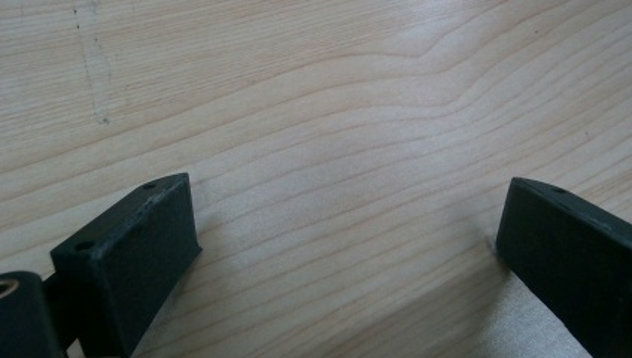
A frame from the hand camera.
The depth at the spot at pixel (x=334, y=285) is 3.8 inches.
The depth at the spot at pixel (x=133, y=61) is 5.1 inches.
The depth at the spot at pixel (x=277, y=327) is 3.6 inches.
The depth at the spot at pixel (x=261, y=275) is 3.8 inches.
The depth at the spot at pixel (x=543, y=311) is 3.7 inches.
The depth at the spot at pixel (x=224, y=48) is 5.2 inches.
From the look of it, the spot at pixel (x=346, y=342) is 3.5 inches from the camera.
The distance separating the spot at pixel (x=277, y=327) and the spot at pixel (x=543, y=311) is roughly 3.0 inches.
